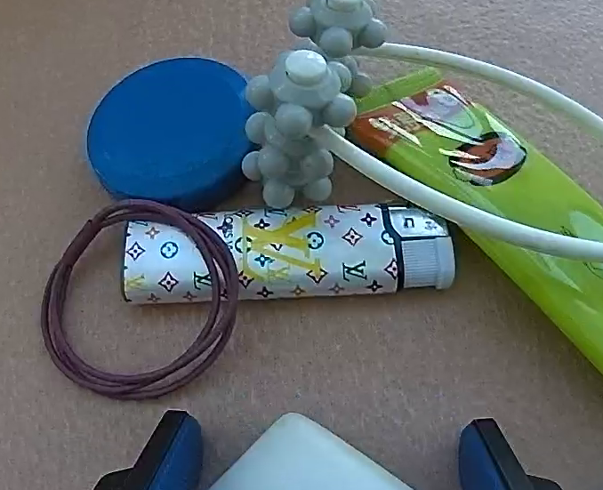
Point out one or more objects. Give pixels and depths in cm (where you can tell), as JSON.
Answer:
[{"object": "green tube", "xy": [579, 273], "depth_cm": 12.0}, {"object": "patterned small tube", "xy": [285, 266], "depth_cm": 12.9}, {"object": "blue round lid", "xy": [165, 128], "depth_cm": 14.5}, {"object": "grey-headed massager", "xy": [312, 92], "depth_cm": 10.9}, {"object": "purple hair band", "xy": [139, 297]}]

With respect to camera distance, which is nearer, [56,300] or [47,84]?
[56,300]

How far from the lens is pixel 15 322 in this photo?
0.443 feet

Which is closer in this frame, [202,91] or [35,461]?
[35,461]

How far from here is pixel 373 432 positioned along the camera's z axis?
0.122m

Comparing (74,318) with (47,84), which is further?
(47,84)

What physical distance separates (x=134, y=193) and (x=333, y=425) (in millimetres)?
76

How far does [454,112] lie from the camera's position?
0.151 metres

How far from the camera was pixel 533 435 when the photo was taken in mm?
120

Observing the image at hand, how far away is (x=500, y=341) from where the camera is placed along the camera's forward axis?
130 mm

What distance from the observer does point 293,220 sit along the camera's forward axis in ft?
0.440

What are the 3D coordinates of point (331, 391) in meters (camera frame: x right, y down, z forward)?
(0.007, 0.035, 0.126)

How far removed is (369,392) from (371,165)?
5.3 centimetres

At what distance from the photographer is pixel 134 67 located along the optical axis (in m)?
0.172

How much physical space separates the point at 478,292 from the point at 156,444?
0.087m

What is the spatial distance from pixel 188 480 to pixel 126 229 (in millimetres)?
63

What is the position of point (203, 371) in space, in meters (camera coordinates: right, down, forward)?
(-0.024, 0.030, 0.129)

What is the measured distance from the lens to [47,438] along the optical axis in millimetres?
122
